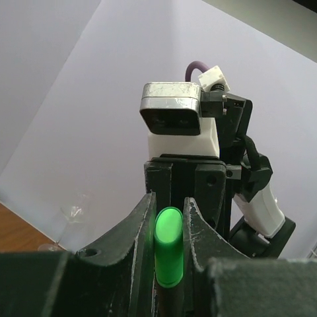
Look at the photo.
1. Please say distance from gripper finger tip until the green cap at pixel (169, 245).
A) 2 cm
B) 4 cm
B
